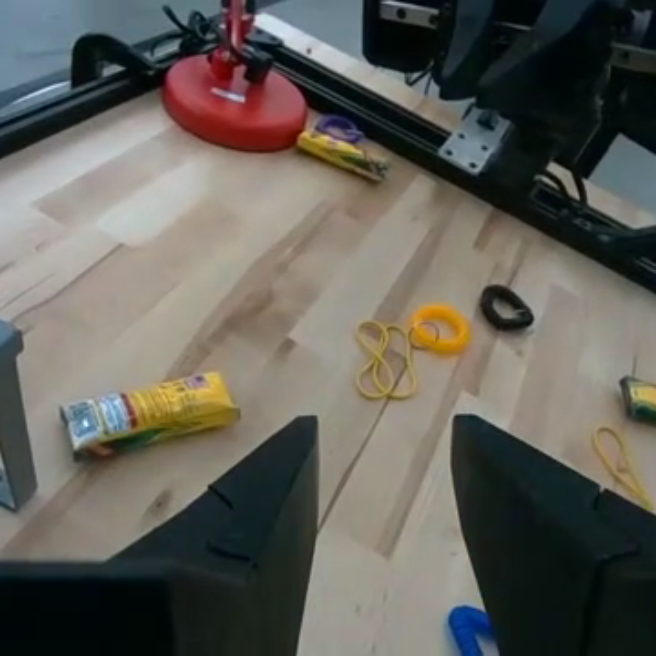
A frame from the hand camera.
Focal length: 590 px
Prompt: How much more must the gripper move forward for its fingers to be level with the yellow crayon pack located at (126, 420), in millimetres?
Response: 192 millimetres

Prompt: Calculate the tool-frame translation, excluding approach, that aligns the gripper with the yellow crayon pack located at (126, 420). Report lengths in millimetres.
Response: left by 126 millimetres, then down by 100 millimetres

